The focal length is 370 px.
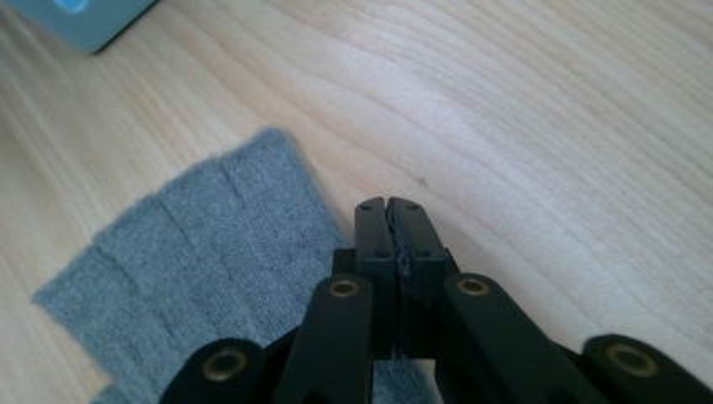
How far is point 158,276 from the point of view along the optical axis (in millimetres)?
98

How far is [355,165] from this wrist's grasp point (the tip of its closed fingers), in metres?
0.023

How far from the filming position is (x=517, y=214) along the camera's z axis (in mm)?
113

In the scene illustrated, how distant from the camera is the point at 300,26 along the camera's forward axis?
136mm

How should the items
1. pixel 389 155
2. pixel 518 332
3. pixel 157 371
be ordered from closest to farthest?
pixel 518 332
pixel 157 371
pixel 389 155

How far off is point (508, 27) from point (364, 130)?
6.2 centimetres

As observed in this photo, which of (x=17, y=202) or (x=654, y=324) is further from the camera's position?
(x=17, y=202)

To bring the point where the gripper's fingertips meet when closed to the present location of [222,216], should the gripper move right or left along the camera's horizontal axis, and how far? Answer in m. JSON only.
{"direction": "left", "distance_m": 0.048}

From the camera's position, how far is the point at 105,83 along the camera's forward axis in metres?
0.139

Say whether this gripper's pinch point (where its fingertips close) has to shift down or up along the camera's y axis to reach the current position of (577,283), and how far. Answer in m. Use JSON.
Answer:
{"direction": "down", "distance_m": 0.018}

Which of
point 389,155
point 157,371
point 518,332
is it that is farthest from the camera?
point 389,155

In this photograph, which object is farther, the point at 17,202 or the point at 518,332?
the point at 17,202

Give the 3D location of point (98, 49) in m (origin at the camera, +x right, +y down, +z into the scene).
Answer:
(-0.100, -0.059, 0.141)

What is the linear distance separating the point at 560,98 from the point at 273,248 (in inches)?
4.07

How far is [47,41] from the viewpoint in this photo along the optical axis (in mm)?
146

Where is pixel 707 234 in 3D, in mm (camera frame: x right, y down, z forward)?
(103, 10, 106)

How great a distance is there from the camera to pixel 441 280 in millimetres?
73

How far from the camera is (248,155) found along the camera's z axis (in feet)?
0.412

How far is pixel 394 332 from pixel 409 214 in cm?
2.8

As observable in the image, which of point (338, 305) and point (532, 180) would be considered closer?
point (338, 305)

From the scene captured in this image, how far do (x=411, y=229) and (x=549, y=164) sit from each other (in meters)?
0.061

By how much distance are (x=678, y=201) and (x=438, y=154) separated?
0.073 meters

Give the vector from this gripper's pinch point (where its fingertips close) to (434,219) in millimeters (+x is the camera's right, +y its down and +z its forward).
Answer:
(16, -1, 3)

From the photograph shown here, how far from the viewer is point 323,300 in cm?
6.5

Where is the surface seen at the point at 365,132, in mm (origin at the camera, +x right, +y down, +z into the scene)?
(3, -24, 124)

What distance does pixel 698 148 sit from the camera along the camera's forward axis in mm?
111

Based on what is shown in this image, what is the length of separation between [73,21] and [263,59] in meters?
0.065
